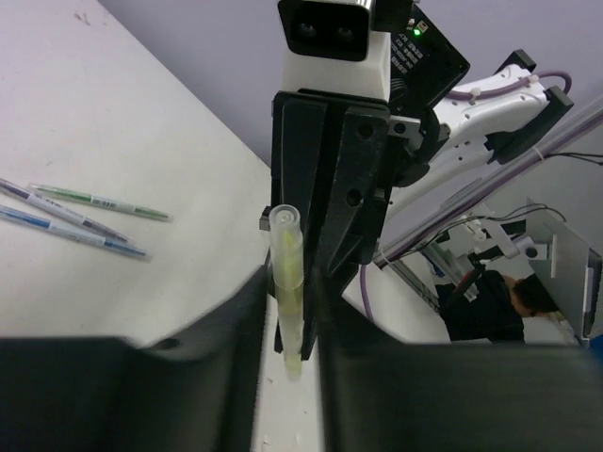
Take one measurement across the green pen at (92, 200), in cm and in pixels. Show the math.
Actual size ≈ 14.8 cm
Edge pixels: (31, 187), (172, 217)
Apparent size = √((172 − 31)² + (217 − 187)²) = 144 px
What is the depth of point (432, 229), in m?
0.85
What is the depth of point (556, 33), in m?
0.66
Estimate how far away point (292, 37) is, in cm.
17.6
